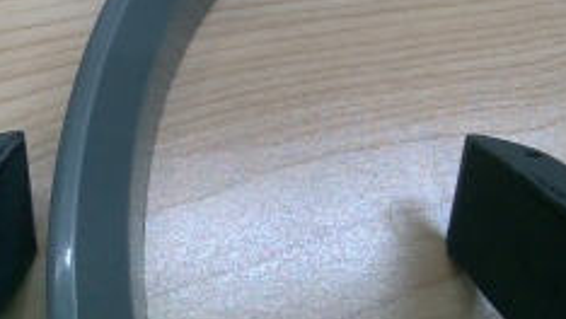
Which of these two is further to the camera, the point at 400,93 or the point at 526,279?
the point at 400,93

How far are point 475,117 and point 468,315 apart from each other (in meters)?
0.04

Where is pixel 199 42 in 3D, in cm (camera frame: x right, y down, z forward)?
(-2.0, -2.8, 12.3)

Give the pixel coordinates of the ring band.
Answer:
(100, 218)

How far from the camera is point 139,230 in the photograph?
93 millimetres

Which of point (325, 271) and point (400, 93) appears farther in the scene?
point (400, 93)

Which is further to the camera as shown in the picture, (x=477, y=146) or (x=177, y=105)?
(x=177, y=105)

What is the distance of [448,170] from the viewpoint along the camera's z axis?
118mm

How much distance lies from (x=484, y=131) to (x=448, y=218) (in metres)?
0.02

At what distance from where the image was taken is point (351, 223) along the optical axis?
10.9 cm

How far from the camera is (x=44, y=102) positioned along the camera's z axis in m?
0.11

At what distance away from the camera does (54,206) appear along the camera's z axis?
74mm

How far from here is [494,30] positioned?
0.14 meters

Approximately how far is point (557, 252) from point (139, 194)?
6.2 cm

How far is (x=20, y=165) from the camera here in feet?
0.27

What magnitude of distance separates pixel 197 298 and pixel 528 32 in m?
0.10

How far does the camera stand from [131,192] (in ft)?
0.27

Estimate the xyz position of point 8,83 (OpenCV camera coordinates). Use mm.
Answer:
(-62, -17, 111)
